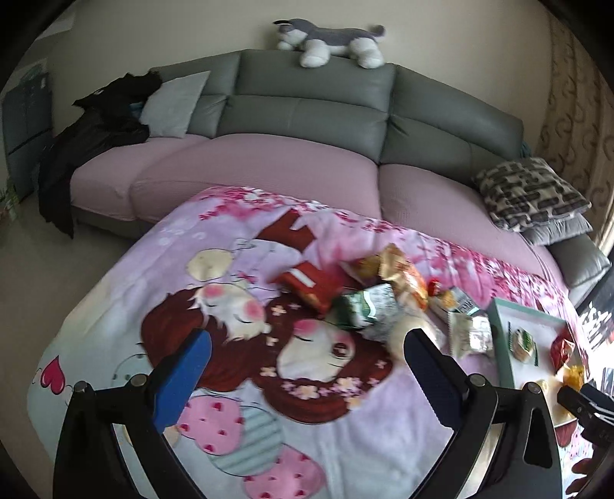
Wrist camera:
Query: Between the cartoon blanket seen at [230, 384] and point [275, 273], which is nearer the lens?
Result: The cartoon blanket seen at [230, 384]
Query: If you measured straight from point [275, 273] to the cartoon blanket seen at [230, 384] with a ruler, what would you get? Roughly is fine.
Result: 15 centimetres
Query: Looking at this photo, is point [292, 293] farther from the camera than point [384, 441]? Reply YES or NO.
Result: YES
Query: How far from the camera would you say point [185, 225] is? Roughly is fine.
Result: 35 centimetres
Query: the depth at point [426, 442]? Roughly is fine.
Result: 16 centimetres
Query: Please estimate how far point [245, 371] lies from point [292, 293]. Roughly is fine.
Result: 11 centimetres
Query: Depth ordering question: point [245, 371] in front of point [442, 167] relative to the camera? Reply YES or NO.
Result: YES
